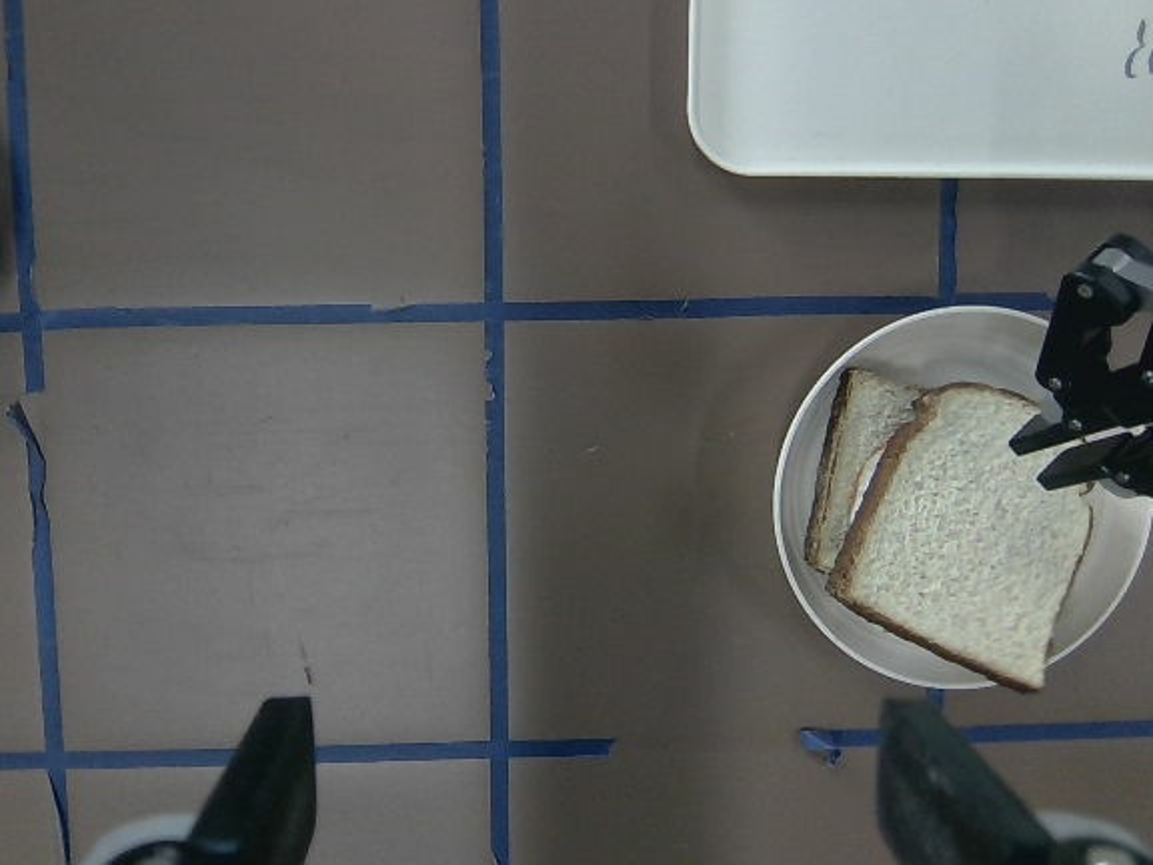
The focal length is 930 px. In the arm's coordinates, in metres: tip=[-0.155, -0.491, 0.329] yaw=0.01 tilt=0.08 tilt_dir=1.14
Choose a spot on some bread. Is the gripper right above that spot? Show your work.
Bread: pixel (959, 555)
Going straight down, the gripper lands at: (525, 471)
Gap right in the picture ≈ 0.215 m
Gap up in the picture ≈ -0.042 m
Picture right, in the arm's axes = (cos(yaw), sin(yaw)) = (cos(0.01), sin(0.01)) = (1.000, 0.010)
Picture up, in the arm's axes = (-sin(yaw), cos(yaw)) = (-0.010, 1.000)
Move = gap right × picture right + gap up × picture up = 0.215 × (1.000, 0.010) + (-0.042) × (-0.010, 1.000) = (0.215, -0.040) m
Goal = tip + move = (-0.155, -0.491) + (0.215, -0.040) = (0.060, -0.531) m
Distance to move = √(0.215² + (-0.040)²) = 0.219 m
Lined up (within 0.02 m)? 0.219 ≥ 0.02, so no
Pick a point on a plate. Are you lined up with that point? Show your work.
Plate: pixel (945, 345)
Going straight down, the gripper lands at: (525, 471)
Gap right in the picture ≈ 0.220 m
Gap up in the picture ≈ 0.063 m
Picture right, in the arm's axes = (cos(yaw), sin(yaw)) = (cos(0.01), sin(0.01)) = (1.000, 0.010)
Picture up, in the arm's axes = (-sin(yaw), cos(yaw)) = (-0.010, 1.000)
Move = gap right × picture right + gap up × picture up = 0.220 × (1.000, 0.010) + 0.063 × (-0.010, 1.000) = (0.219, 0.065) m
Goal = tip + move = (-0.155, -0.491) + (0.219, 0.065) = (0.064, -0.426) m
Distance to move = √(0.219² + 0.065²) = 0.228 m
Lined up (within 0.02 m)? 0.228 ≥ 0.02, so no
